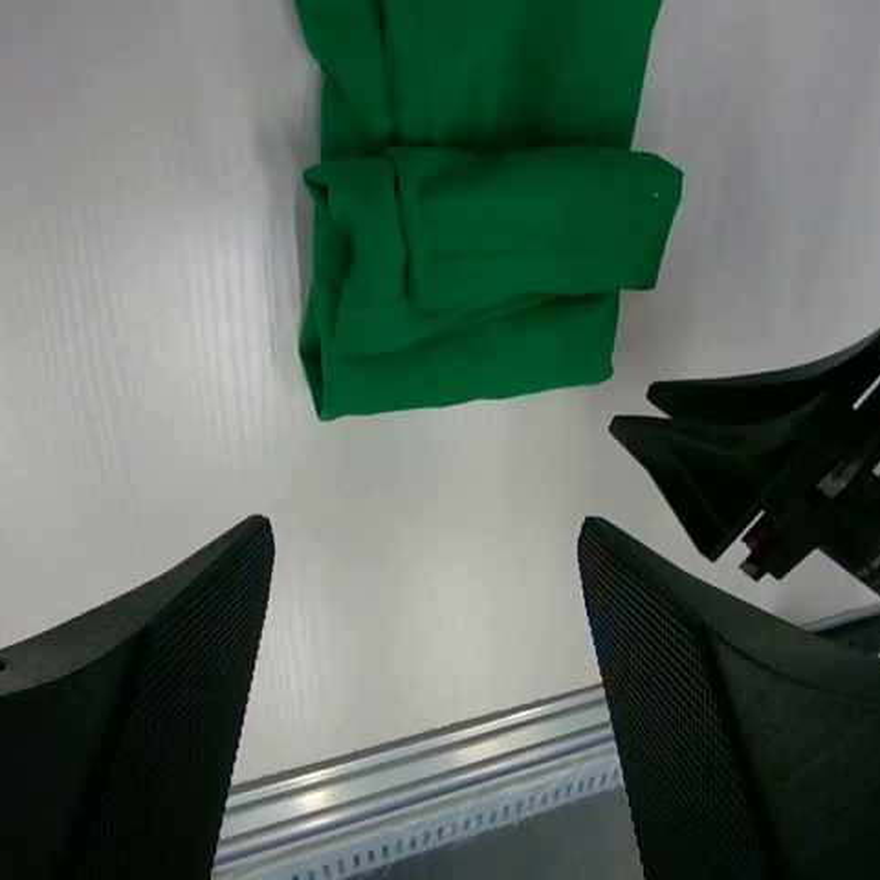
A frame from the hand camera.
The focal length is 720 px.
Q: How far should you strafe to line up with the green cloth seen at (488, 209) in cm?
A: 2.4 to the right
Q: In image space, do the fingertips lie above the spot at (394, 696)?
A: yes
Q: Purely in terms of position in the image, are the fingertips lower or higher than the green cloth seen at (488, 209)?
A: lower
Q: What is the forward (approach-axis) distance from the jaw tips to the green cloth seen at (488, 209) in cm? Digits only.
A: 16.9
